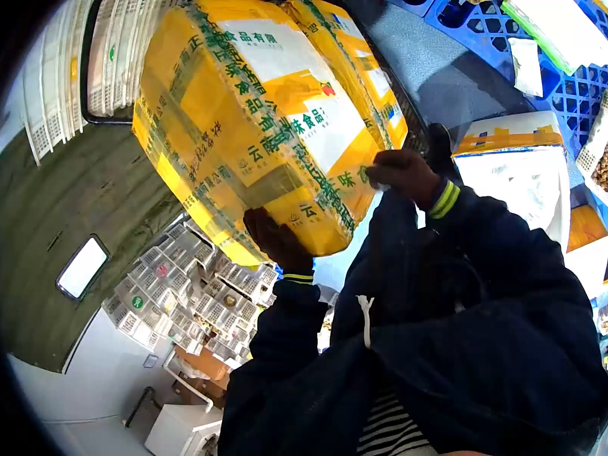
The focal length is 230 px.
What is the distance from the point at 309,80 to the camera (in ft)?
1.269

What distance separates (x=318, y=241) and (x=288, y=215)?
0.070m

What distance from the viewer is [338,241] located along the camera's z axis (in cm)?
38.7

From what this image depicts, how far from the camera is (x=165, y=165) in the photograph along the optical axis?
50.2 cm

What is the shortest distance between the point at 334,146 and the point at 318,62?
0.756 ft

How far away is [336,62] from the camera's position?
0.457 meters

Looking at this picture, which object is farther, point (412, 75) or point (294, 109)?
point (412, 75)

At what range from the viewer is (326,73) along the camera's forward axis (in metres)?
0.441

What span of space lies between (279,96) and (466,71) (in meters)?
0.844

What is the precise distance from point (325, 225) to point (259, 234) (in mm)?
143

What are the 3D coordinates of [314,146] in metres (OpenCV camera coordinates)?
(0.015, -0.131, 0.361)

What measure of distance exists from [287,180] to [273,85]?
15.9cm

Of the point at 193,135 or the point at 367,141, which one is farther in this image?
the point at 367,141

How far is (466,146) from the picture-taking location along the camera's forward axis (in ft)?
1.996

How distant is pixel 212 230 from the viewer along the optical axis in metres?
0.596

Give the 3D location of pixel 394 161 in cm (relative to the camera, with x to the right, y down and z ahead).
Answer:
(12.5, -9.4, 30.1)

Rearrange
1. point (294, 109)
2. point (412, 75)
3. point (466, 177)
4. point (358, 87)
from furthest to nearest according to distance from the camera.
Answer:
point (412, 75), point (466, 177), point (358, 87), point (294, 109)

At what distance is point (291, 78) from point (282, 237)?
0.962 feet

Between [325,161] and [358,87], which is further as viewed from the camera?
[358,87]

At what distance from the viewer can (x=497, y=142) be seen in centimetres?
51.1

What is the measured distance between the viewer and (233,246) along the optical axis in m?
0.599

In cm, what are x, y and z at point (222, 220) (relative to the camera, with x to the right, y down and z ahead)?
(-19.3, -1.7, 53.0)

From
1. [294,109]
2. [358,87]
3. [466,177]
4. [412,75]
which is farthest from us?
[412,75]
